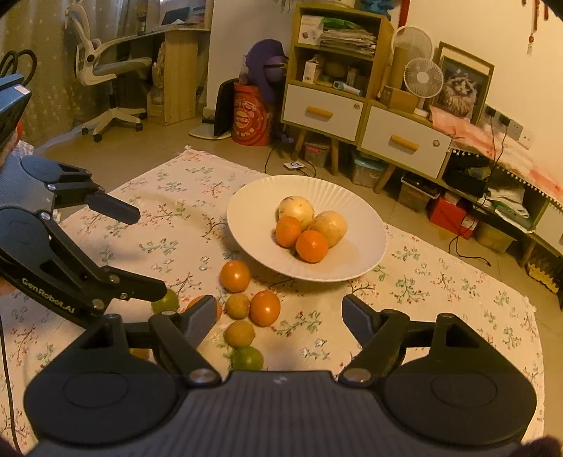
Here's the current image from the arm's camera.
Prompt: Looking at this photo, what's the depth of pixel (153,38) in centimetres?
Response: 123 centimeters.

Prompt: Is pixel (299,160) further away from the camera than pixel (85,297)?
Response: Yes.

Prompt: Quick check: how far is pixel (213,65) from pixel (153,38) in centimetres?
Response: 50 centimeters.

